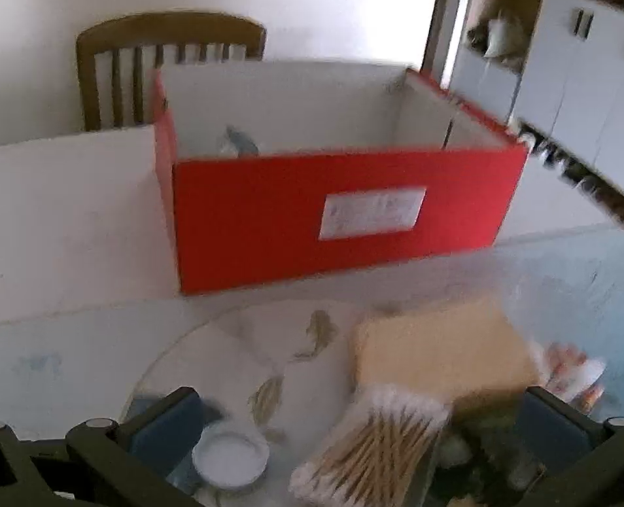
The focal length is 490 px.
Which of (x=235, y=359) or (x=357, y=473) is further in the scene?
(x=235, y=359)

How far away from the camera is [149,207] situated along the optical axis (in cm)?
43.3

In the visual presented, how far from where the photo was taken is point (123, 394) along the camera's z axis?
0.273m

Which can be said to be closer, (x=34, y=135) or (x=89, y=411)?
(x=89, y=411)

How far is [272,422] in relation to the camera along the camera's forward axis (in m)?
0.270

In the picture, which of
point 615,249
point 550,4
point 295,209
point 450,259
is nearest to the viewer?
point 295,209

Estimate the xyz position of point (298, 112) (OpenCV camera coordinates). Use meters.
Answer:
(-0.016, -0.149, 0.506)

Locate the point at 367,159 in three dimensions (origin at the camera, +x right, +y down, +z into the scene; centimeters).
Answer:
(3.6, -6.1, 31.7)

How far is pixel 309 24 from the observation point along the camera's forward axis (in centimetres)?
117.3

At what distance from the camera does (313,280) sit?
1.223 ft

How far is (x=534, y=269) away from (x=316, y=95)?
0.282 m

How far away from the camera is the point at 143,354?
0.981 feet

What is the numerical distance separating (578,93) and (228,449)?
2450 mm

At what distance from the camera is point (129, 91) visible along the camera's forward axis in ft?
3.606

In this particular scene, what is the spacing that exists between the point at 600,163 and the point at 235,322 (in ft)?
7.454

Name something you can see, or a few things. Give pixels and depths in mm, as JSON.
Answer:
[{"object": "cotton swabs", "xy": [377, 457], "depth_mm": 220}, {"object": "red box", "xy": [341, 222], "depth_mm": 346}]

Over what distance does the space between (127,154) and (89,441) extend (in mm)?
473

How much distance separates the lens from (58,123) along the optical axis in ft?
3.584
